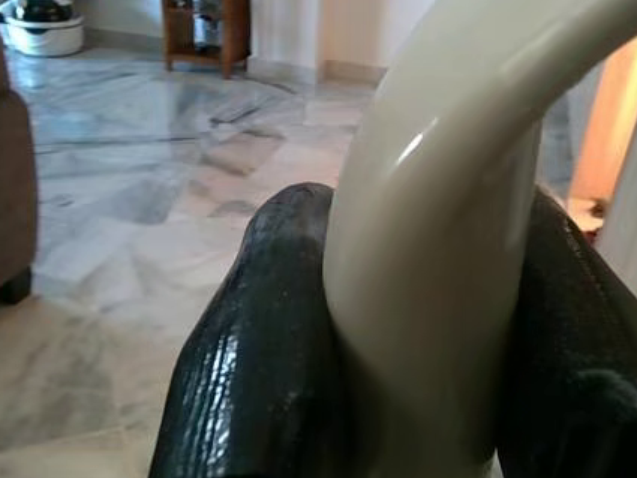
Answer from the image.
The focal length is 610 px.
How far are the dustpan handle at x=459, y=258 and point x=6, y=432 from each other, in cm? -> Looks like 113.6 centimeters.
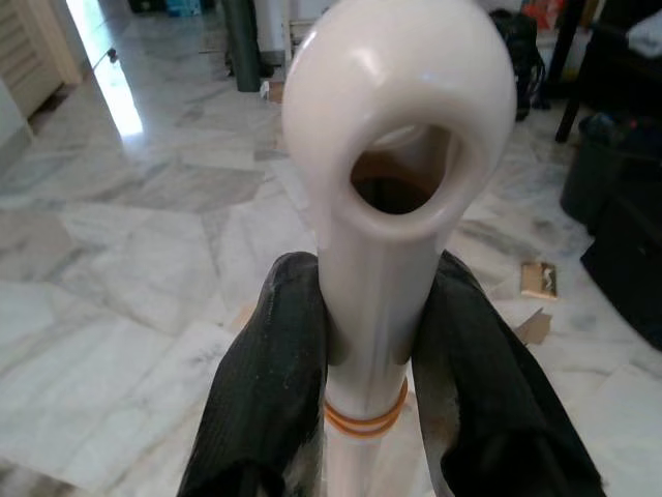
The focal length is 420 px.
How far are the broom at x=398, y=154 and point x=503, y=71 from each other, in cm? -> Looks like 2.0 centimeters.
